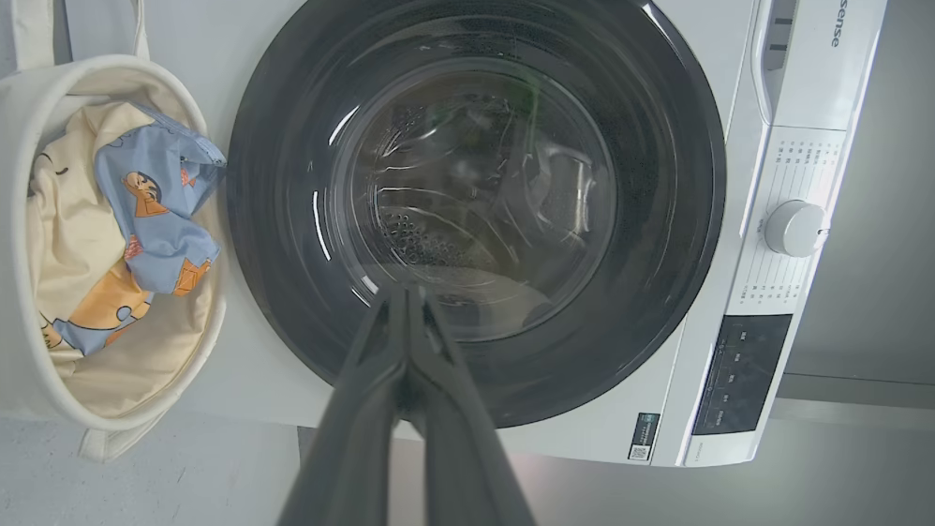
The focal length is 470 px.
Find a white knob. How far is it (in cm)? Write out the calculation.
Pixel: (794, 228)
Edges: (766, 219), (819, 235)
Span in pixels = √((819 − 766)² + (235 − 219)²) = 55 px
Physical span ≈ 5.3 cm
Distance = focal length × physical span / span in pixels = 470 × 5.3 / 55 = 45.3 cm
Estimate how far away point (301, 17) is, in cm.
42.9
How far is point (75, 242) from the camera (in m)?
0.357
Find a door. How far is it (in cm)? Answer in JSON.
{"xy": [477, 171], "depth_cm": 51.3}
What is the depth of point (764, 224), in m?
0.465
